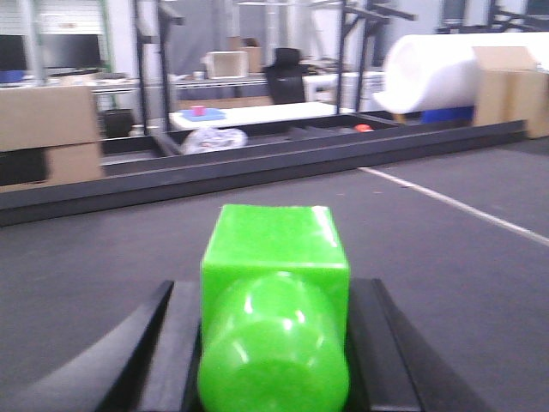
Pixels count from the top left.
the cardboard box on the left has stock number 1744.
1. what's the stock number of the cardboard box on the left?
it's 1744.
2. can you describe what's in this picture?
a shiny green object is held close to the camera over a dark flat surface with a rail along the back, and behind it is a cluttered workspace with cardboard boxes and a big white roll.
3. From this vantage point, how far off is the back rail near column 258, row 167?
about 112.1 centimeters
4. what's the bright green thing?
it's a glossy green block with a rounded front end.
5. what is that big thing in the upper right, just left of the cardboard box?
it's a large roll of white material.
